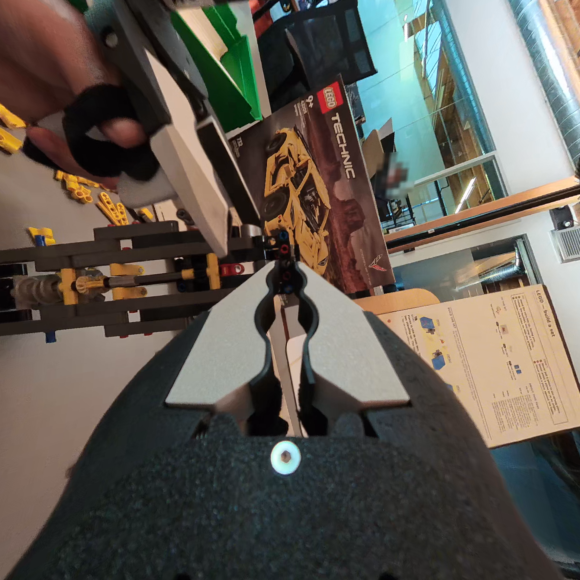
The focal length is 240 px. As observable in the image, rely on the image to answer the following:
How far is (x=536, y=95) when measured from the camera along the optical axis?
2.946 metres

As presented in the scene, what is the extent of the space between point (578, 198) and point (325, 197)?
127.98 inches

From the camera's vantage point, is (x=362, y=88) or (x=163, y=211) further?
(x=362, y=88)

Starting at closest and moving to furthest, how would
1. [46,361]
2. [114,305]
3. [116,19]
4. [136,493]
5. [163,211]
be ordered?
1. [136,493]
2. [116,19]
3. [114,305]
4. [46,361]
5. [163,211]

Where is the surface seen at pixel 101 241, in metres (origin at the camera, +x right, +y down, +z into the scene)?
(-0.121, -0.031, 0.156)

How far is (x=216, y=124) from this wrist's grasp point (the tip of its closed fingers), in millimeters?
122

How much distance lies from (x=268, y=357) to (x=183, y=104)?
145mm

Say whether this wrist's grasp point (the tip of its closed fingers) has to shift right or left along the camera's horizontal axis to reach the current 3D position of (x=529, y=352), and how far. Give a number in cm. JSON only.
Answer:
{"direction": "right", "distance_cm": 48.6}

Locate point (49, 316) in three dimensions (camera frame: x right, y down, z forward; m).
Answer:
(-0.154, 0.017, 0.156)

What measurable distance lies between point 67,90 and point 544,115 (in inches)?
183.08

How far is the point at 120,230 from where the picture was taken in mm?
156

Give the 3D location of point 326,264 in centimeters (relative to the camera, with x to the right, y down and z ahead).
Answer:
(7.3, -5.1, 49.0)

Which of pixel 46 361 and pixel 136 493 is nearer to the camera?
pixel 136 493

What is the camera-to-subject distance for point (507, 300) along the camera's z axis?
0.510 meters

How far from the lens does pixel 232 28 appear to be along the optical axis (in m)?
0.498

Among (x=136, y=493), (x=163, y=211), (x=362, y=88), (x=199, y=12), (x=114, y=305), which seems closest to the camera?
(x=136, y=493)

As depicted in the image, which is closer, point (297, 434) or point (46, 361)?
point (46, 361)

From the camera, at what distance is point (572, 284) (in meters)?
2.855

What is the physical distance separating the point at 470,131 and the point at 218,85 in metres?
4.606

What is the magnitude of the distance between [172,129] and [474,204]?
501.0cm

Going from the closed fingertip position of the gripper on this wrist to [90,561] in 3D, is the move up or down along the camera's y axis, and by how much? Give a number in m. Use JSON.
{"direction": "down", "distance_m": 0.057}

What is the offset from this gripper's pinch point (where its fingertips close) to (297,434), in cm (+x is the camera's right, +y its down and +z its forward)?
(1.7, 32.5, 37.0)

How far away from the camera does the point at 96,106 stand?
0.385ft

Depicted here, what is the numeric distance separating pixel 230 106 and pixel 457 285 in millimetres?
3953

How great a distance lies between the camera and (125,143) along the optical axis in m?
0.123

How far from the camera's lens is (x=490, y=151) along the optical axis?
3.311 meters

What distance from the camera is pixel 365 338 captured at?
83 millimetres
